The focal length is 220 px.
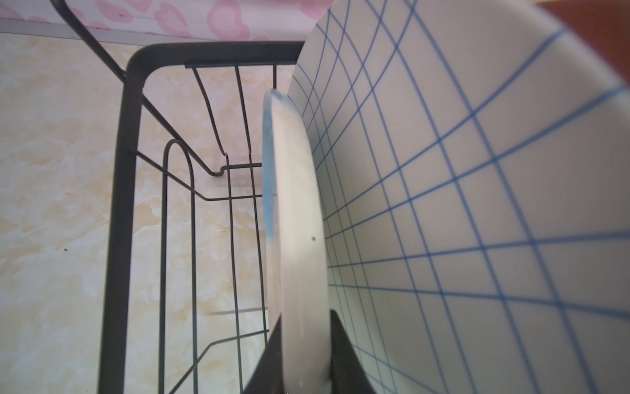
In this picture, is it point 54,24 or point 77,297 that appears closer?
point 77,297

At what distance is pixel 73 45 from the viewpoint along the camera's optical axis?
0.284m

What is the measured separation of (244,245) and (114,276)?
0.161 meters

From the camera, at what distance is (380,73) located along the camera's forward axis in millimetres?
88

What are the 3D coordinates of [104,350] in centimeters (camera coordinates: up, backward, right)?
(-6.2, -9.5, -8.7)

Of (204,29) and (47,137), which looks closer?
(47,137)

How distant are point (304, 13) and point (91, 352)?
445 millimetres

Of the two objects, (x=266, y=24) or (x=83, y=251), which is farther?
(x=266, y=24)

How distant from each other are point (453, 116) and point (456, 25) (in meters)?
0.022

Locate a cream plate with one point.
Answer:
(296, 204)

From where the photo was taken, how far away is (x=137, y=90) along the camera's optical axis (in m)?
0.124

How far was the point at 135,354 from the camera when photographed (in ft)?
0.725

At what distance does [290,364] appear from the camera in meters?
0.060

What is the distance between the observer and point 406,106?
0.261 feet

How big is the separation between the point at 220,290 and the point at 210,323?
0.032m

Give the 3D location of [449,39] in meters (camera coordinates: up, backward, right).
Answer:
(0.042, -0.062, 0.041)

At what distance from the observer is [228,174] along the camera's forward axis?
0.888 feet

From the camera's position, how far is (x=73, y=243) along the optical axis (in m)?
0.234
